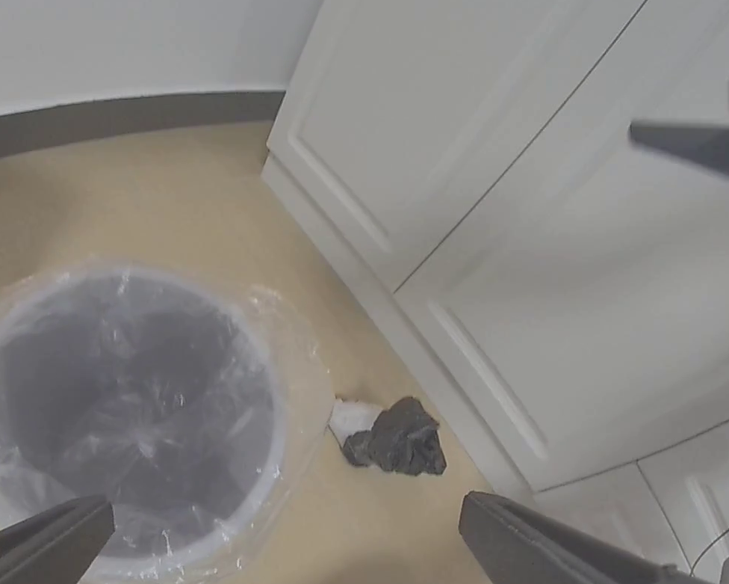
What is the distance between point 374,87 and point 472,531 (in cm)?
58.4

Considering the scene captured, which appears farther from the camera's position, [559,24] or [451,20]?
[451,20]

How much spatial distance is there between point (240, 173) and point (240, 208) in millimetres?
110

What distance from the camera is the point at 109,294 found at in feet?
0.865

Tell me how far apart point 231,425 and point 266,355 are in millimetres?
62

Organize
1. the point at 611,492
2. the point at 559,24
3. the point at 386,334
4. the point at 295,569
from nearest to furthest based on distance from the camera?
1. the point at 559,24
2. the point at 295,569
3. the point at 611,492
4. the point at 386,334

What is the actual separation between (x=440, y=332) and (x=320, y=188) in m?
0.324

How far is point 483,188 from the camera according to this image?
49.5cm

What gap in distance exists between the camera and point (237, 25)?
2.218 feet

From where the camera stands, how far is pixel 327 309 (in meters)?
0.683

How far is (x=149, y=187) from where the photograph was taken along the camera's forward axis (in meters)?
0.639

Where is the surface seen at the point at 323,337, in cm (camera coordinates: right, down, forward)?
(-6.8, 7.5, 64.0)

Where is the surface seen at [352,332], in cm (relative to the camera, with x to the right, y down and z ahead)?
(-1.9, 7.0, 68.1)

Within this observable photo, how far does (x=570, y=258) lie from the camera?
45.2 cm

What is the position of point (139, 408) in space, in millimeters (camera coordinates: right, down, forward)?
(-228, 121, 343)

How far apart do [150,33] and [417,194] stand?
0.563m

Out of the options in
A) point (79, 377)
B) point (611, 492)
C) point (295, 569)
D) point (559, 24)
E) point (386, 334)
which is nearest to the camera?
point (79, 377)

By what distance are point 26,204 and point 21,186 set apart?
0.051 metres

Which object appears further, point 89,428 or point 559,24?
point 559,24

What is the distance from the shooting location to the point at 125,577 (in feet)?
0.522

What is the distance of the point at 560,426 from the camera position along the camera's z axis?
52.2 centimetres

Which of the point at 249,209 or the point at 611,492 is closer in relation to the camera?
the point at 611,492

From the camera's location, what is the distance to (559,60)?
38.2cm
